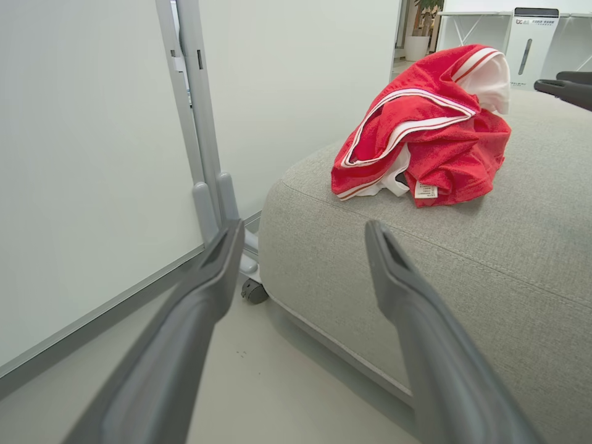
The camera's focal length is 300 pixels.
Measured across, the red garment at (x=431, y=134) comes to 0.192 m.
